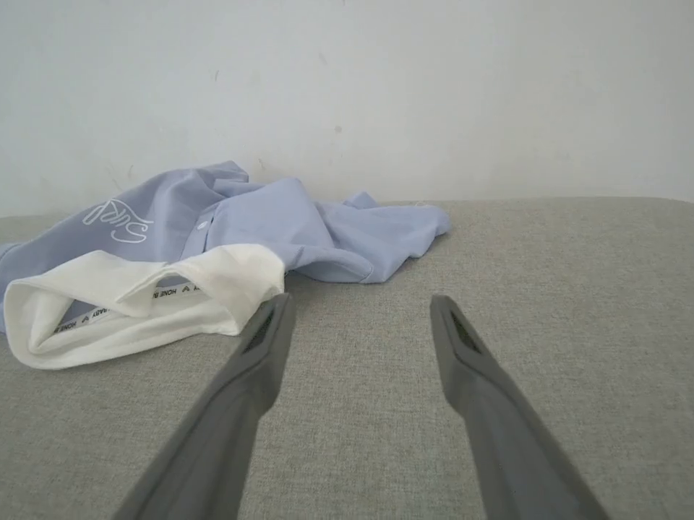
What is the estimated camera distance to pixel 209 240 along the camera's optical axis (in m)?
0.314

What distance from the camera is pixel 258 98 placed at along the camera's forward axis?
48.8 cm

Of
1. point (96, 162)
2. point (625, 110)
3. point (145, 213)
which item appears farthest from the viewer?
point (96, 162)

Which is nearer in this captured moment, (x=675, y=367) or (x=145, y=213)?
(x=675, y=367)

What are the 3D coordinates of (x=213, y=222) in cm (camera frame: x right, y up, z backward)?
(-12.5, 3.5, -33.9)

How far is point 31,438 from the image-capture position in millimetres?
198

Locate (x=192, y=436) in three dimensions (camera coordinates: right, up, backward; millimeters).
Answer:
(-28, -32, -65)

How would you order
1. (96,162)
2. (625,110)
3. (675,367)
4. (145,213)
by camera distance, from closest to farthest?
(675,367)
(145,213)
(625,110)
(96,162)

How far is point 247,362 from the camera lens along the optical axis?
0.269ft

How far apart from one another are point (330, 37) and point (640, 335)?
435mm

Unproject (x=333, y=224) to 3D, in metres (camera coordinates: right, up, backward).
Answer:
(-0.012, 0.031, -0.316)

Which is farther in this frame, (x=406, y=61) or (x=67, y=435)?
(x=406, y=61)

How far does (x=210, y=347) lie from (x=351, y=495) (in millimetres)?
127

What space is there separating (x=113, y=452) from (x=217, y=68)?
454mm

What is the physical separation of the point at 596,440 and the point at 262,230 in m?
0.274

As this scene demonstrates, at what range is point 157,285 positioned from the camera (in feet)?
0.895

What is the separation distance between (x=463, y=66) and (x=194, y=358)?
0.431 metres

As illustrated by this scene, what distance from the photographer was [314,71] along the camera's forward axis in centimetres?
45.5

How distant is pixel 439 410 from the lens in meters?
0.188

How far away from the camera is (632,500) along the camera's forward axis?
14.7cm

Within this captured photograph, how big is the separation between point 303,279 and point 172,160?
1.354 feet

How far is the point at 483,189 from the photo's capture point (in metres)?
0.526

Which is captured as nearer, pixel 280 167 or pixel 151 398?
pixel 151 398
